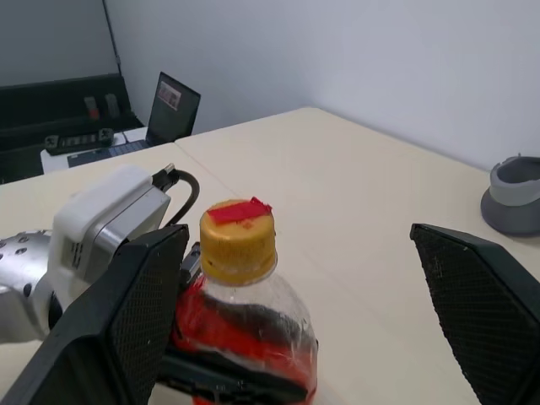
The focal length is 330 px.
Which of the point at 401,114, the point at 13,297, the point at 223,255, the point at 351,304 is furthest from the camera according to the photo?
the point at 401,114

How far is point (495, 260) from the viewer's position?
0.072 metres

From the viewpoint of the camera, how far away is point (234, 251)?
11.0 cm

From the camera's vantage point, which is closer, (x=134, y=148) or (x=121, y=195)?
(x=121, y=195)

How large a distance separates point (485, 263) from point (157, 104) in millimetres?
1081

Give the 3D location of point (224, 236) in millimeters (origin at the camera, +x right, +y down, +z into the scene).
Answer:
(-14, 10, 109)

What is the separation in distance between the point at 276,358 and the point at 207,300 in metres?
0.036

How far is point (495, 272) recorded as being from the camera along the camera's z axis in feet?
0.224

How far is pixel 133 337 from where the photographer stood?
65 mm

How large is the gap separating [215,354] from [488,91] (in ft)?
1.979

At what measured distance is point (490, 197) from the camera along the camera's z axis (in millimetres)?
439

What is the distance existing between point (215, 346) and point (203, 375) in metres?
0.014

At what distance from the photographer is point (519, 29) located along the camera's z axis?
0.471 meters

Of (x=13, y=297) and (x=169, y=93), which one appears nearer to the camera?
(x=13, y=297)

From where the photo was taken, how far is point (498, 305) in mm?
66

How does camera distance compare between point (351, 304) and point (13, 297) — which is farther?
point (351, 304)

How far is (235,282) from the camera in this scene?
0.119 m

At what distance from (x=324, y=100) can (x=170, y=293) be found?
0.827 m

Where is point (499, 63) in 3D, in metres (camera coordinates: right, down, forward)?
(0.361, -0.220, 0.506)

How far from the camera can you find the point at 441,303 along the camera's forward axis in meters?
0.086

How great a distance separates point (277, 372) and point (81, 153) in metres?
1.117

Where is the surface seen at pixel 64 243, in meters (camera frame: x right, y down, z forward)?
(-0.078, 0.015, 0.126)

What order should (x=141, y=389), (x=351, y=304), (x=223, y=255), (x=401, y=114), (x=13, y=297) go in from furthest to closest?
(x=401, y=114) > (x=351, y=304) > (x=13, y=297) > (x=223, y=255) > (x=141, y=389)
